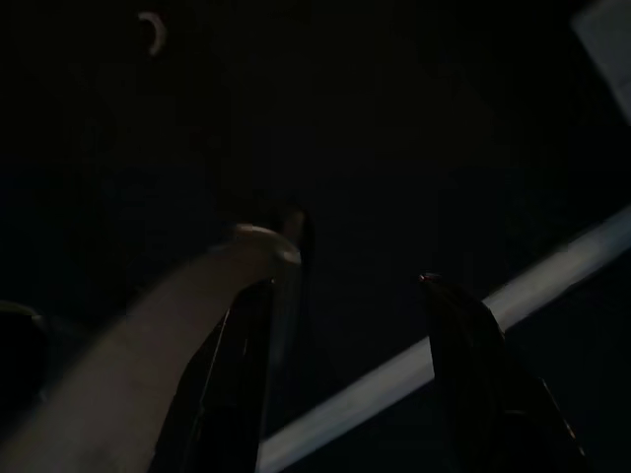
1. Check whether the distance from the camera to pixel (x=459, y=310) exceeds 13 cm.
no
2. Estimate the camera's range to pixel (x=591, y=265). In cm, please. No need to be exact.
63 cm
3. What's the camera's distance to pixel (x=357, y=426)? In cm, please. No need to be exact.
62 cm
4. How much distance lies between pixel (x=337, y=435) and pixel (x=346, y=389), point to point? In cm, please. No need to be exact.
7 cm
